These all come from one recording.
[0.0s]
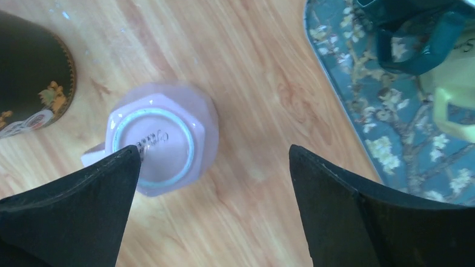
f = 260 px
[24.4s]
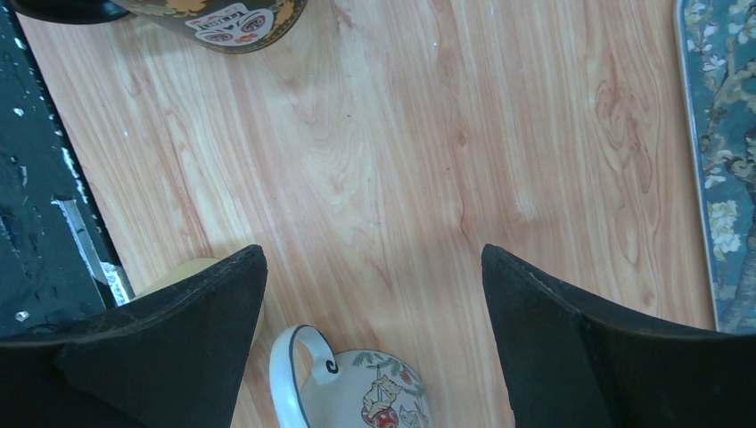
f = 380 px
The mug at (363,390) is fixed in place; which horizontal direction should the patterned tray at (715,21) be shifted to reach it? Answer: Left.
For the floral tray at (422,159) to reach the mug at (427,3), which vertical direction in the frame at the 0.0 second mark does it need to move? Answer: Up.
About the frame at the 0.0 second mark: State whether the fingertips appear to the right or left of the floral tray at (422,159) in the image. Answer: Left.
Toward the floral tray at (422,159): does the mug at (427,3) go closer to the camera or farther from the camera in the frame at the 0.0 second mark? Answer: Farther.
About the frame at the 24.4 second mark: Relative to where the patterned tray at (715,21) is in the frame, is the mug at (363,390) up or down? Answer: Down.
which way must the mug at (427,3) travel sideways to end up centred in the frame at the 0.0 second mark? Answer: Left.
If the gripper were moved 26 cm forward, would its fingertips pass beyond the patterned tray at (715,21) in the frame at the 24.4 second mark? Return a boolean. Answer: True
